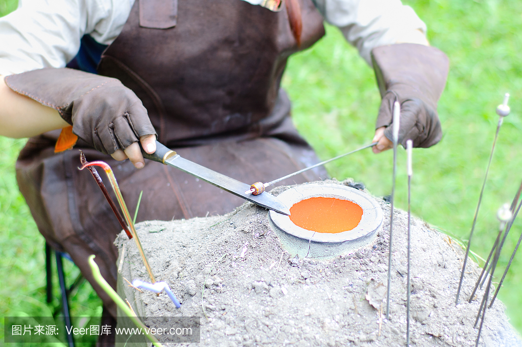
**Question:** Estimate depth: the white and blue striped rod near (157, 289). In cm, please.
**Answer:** 58.7 centimetres

